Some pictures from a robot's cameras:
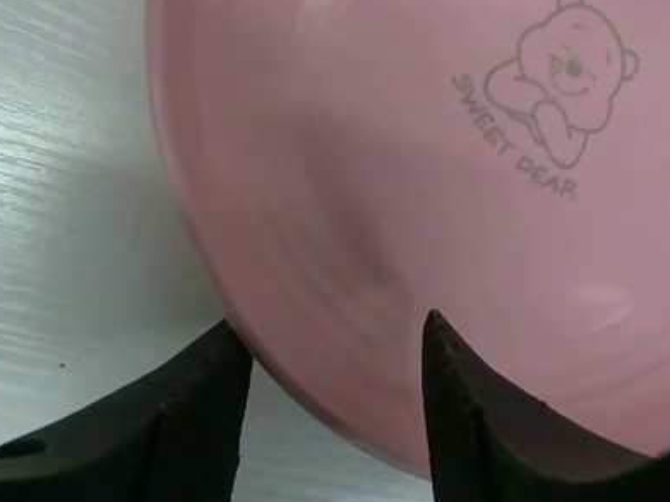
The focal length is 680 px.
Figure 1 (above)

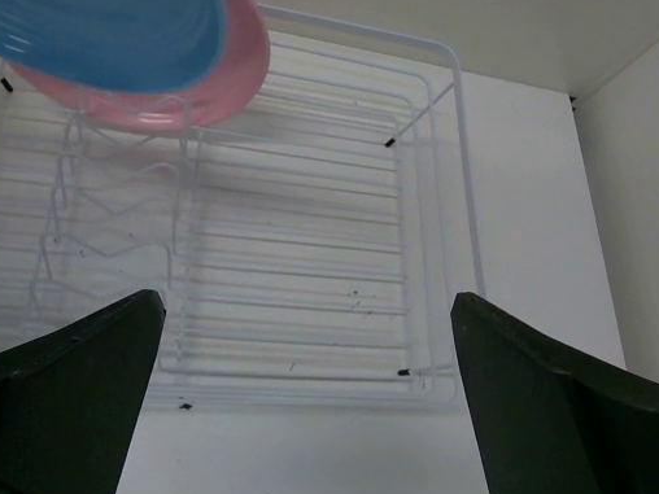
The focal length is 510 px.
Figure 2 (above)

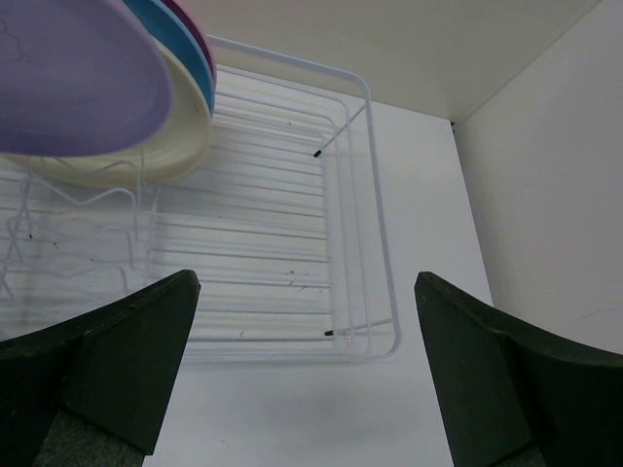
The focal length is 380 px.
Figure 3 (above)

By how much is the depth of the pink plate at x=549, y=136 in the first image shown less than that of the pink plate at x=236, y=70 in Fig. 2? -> 234 millimeters
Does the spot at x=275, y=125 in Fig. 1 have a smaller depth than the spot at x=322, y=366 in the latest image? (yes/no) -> yes
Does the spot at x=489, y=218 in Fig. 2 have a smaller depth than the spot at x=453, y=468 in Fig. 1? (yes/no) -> no
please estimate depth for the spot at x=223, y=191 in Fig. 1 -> approximately 139 millimeters
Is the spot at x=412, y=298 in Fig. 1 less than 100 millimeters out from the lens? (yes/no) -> no
